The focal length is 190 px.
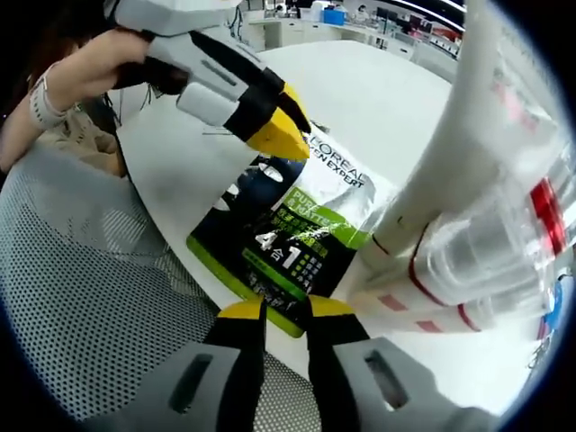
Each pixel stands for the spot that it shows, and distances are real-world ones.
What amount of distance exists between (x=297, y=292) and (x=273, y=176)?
101mm

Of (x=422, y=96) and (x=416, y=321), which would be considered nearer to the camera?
(x=416, y=321)

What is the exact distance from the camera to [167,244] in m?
0.151

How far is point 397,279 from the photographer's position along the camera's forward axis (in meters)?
0.062

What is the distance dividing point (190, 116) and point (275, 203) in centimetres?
22.0

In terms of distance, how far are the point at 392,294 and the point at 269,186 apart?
0.128 m

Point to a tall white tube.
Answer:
[468, 135]

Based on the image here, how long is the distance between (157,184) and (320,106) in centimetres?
23.7

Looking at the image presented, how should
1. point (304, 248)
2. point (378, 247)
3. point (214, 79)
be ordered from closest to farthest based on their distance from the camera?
point (214, 79), point (378, 247), point (304, 248)

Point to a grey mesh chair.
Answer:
(81,297)

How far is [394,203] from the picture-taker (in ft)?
0.286

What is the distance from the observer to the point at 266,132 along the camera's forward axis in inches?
4.08

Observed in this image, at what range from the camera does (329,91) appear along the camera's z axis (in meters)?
0.265

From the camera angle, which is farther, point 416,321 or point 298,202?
point 298,202

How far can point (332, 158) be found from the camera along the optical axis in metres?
0.180

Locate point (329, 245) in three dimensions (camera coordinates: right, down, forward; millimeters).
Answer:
(32, 22, 136)

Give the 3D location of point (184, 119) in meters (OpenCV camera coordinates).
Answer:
(-0.160, -0.150, 0.238)

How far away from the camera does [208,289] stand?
0.410 ft

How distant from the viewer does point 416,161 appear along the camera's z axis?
7.31 inches
